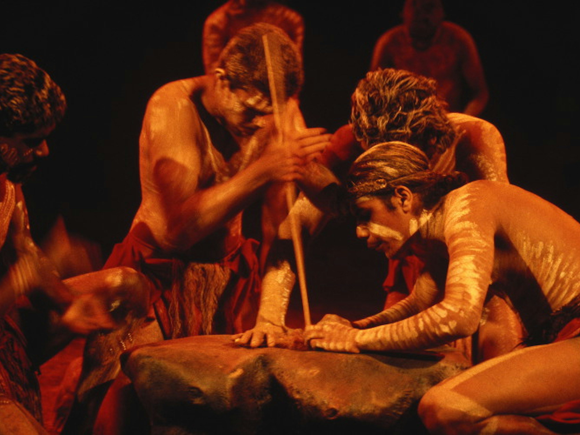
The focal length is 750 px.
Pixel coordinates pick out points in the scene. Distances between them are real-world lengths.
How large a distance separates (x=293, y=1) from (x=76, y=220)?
8.04 feet

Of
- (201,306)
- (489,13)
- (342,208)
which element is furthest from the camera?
(489,13)

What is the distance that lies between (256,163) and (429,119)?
80 cm

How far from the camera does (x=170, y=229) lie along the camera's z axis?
3485 mm

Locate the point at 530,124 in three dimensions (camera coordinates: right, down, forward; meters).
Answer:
(2.00, -0.78, 6.24)

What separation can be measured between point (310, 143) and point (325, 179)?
7.3 inches

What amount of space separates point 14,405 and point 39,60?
11.1 feet

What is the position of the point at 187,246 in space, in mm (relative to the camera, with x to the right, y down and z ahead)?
(-475, 136, 3492)

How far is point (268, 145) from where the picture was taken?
140 inches

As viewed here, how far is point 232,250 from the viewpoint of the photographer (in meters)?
3.74

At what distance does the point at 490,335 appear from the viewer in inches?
137

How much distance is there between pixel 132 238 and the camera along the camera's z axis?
363 centimetres

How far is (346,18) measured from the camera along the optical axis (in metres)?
6.18

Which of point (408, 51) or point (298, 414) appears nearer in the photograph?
point (298, 414)

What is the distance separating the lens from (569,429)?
2.38m

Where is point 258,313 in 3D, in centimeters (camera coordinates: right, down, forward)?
(-13, 40, 317)

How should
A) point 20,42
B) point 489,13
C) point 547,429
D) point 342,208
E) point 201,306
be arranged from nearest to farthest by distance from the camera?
point 547,429 → point 342,208 → point 201,306 → point 20,42 → point 489,13

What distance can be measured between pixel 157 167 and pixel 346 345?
4.47 feet

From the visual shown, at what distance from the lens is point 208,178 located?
365 centimetres

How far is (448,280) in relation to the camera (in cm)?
255

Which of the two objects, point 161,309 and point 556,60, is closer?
point 161,309

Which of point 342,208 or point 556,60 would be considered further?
point 556,60

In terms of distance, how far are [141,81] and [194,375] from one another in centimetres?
385
